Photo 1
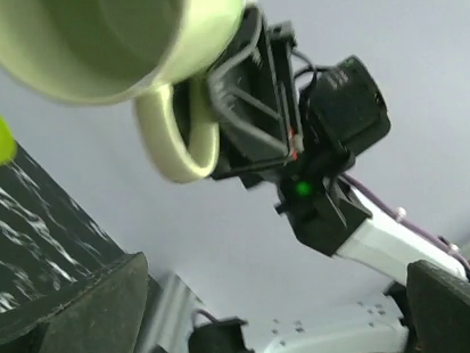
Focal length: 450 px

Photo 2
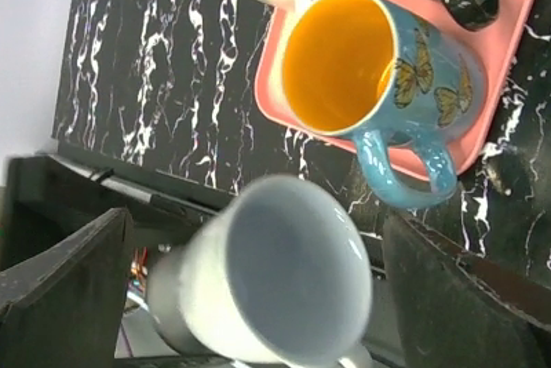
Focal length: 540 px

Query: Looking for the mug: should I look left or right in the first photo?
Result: left
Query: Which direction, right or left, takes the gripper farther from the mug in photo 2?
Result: left
